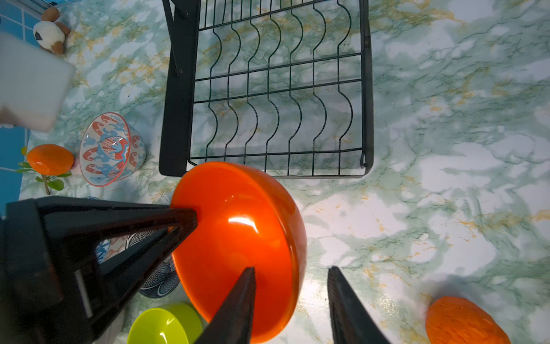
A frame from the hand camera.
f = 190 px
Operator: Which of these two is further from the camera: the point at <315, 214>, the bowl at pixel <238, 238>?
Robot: The point at <315, 214> is the more distant one.
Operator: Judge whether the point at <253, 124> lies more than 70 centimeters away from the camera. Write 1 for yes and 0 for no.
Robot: 0
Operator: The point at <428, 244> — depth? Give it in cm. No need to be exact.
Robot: It's about 24 centimeters away.
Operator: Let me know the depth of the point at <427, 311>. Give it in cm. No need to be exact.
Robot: The camera is 23 centimeters from the point at <427, 311>.
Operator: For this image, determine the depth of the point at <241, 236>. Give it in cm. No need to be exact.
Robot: About 16 centimeters from the camera.
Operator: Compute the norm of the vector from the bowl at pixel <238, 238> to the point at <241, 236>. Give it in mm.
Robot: Straight line: 3 millimeters.
